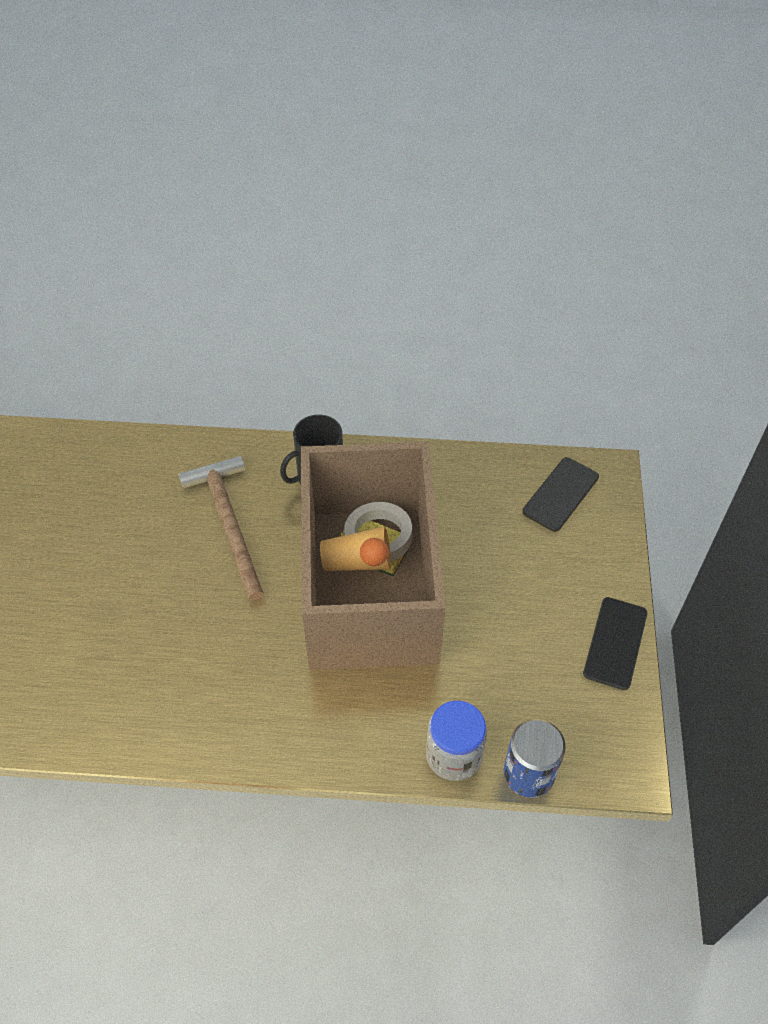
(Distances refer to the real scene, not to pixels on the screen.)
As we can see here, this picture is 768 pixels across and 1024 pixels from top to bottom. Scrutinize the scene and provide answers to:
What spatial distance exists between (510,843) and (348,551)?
2.774 feet

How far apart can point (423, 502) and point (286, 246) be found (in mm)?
1730

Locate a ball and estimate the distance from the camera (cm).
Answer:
(374, 552), 152.6 cm

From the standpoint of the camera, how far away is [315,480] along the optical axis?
1669 mm

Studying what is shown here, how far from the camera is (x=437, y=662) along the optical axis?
62.38 inches

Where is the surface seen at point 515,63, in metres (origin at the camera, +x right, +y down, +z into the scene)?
(0.467, -1.592, 3.685)

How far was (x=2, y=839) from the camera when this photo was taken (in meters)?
2.08

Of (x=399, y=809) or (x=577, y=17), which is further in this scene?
(x=577, y=17)

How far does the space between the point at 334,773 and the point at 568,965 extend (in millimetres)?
784

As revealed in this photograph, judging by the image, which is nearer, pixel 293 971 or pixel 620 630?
pixel 620 630

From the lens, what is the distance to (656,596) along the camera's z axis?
241.5 cm

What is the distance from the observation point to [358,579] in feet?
5.49

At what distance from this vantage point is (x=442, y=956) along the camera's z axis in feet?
6.42

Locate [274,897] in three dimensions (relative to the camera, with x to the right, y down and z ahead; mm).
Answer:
(-213, 750, 2020)

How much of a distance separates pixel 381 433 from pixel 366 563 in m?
1.19

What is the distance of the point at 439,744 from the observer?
1405 mm

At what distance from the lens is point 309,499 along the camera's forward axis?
5.113ft

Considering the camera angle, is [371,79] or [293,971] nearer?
[293,971]
